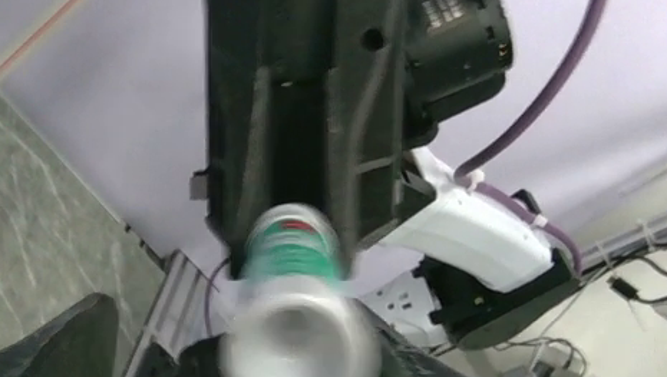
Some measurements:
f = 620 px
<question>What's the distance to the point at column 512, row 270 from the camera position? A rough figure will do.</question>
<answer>The camera is 20 inches from the point at column 512, row 270.</answer>
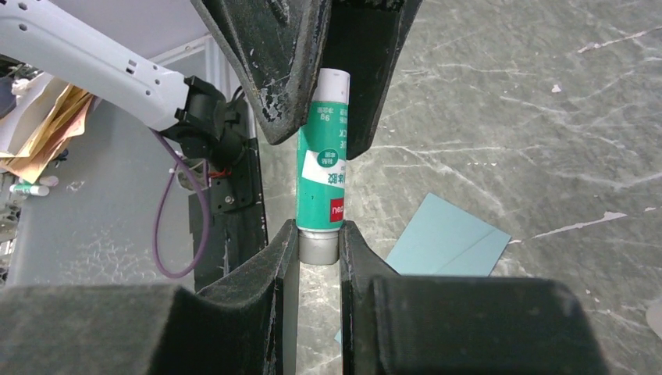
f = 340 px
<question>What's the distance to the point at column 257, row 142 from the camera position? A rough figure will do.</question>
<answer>The camera is 22 inches from the point at column 257, row 142.</answer>
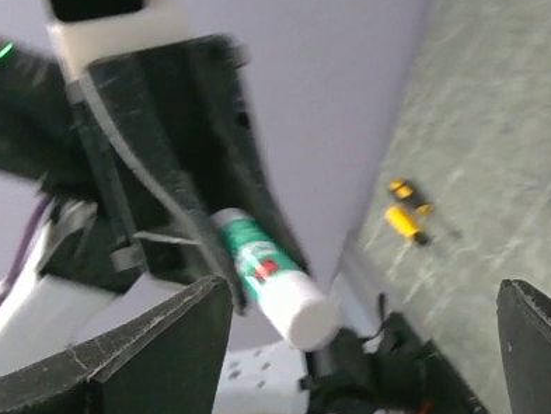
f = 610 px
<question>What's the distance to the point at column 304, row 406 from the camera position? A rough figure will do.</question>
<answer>The camera is 23 inches from the point at column 304, row 406.</answer>
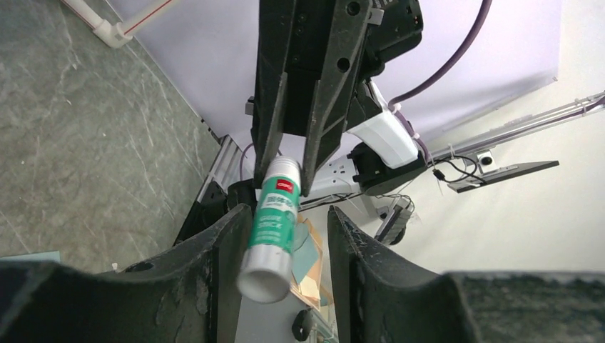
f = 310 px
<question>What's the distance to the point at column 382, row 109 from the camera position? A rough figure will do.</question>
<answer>The camera is 15 inches from the point at column 382, row 109.</answer>
